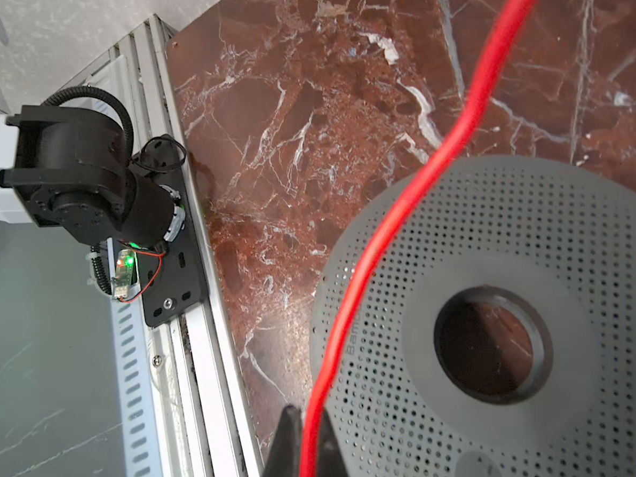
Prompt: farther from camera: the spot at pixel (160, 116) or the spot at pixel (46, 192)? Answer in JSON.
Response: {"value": "spot at pixel (160, 116)"}

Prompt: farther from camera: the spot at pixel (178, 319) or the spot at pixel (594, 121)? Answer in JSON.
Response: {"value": "spot at pixel (178, 319)"}

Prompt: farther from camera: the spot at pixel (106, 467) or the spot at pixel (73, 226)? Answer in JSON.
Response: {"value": "spot at pixel (106, 467)"}

